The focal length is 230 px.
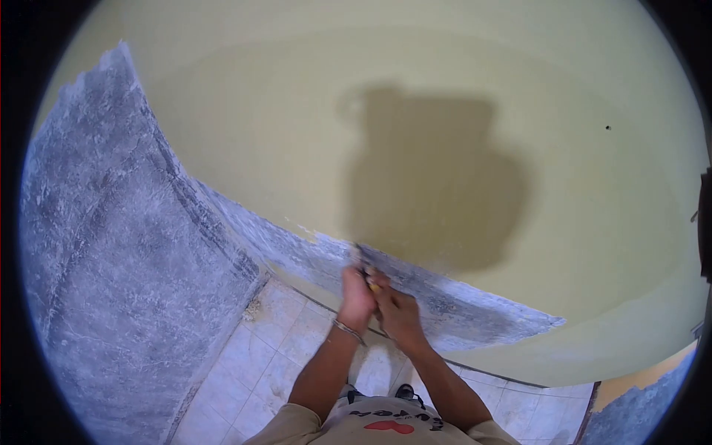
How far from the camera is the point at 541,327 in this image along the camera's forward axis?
370 mm

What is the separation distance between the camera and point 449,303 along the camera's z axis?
1.588 ft

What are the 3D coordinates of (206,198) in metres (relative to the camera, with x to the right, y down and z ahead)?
(-0.780, -0.124, 0.886)

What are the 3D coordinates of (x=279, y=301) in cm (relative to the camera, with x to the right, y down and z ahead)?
(-66.9, 57.7, 154.0)

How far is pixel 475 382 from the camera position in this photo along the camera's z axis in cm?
123.7

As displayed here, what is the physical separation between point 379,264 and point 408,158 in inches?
11.47

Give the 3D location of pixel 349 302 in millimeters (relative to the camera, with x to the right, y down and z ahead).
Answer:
(-34, 138, 387)

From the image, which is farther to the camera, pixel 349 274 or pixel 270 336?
pixel 270 336

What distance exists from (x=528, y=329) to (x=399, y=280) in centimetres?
35.7

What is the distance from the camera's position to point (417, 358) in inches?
12.91

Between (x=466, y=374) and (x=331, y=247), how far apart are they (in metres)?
1.442

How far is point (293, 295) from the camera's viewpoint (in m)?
1.569

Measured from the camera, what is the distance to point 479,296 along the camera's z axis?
15.46 inches

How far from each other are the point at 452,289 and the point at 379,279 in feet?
0.490

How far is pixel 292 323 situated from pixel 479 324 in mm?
1351

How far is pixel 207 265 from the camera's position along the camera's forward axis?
1032 mm

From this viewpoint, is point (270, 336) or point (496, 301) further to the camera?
point (270, 336)

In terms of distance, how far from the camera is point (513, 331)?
454 mm

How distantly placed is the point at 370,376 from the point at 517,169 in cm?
151.7

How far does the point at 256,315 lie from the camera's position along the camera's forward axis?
4.832 feet
